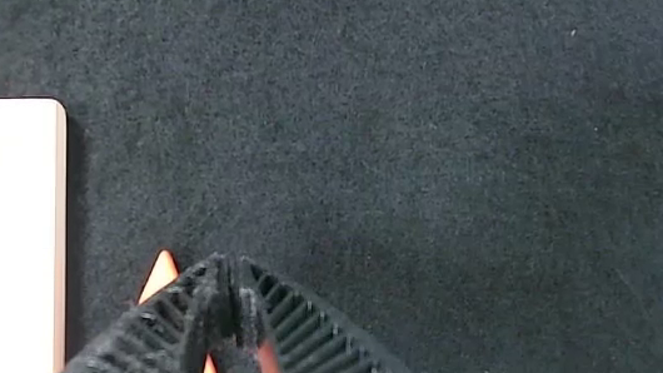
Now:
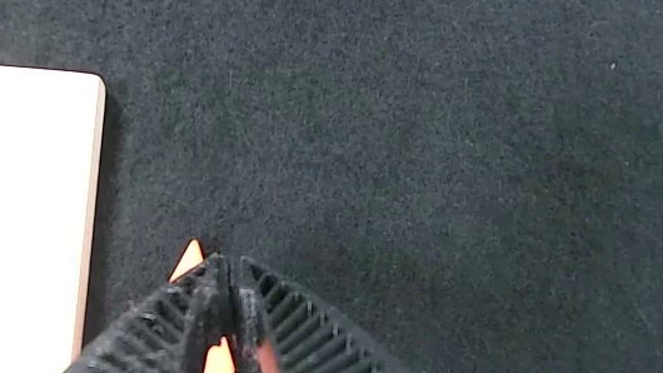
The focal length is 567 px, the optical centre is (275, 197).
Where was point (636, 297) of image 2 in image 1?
[617, 263]
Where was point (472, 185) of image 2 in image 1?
[439, 168]
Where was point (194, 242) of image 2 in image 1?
[164, 253]
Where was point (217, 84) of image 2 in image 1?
[175, 95]
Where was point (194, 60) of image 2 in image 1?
[150, 74]
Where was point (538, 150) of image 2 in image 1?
[503, 126]
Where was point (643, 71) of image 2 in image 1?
[604, 35]
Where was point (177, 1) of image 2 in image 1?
[128, 18]
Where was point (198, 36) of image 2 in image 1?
[152, 51]
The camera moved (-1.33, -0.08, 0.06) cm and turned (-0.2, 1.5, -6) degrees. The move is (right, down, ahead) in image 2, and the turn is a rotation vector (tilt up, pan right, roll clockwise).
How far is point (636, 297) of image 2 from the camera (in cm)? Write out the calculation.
Match in image 1: (617, 263)
Lens distortion: small
Without the rotation = (617, 263) rotated by (0.2, -1.5, 6) degrees = (588, 294)
Parallax in x = 588 - 636 = -48 px
Pixels from centre = 588 - 275 = 313 px
Depth = (focal length * move right - pixels from centre * move ahead) / parallax = (567 * (-1.33) - 313 * 0.06) / (-48) = (-754.11 - 18.78) / (-48) = -772.89 / (-48) = 16.1 cm
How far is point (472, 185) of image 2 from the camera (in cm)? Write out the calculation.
Match in image 1: (439, 168)
Lens distortion: small
Without the rotation = (439, 168) rotated by (0.2, -1.5, 6) degrees = (425, 183)
Parallax in x = 425 - 472 = -47 px
Pixels from centre = 425 - 275 = 150 px
Depth = (focal length * move right - pixels from centre * move ahead) / parallax = (567 * (-1.33) - 150 * 0.06) / (-47) = (-754.11 - 9) / (-47) = -763.11 / (-47) = 16.2 cm
